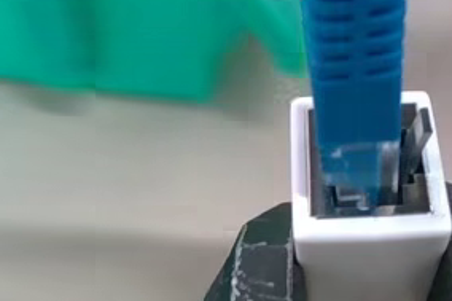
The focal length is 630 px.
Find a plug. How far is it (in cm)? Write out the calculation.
Pixel: (368, 260)
Endpoints: (293, 220), (449, 213)
Apparent size = √((449 − 293)² + (220 − 213)²) = 156 px
Real size ≈ 1.8 cm
Depth = focal length × real size ÷ apparent size = 630 × 1.8 ÷ 156 = 7.3 cm
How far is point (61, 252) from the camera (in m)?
0.130
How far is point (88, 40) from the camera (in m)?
0.146
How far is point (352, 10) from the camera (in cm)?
5.9
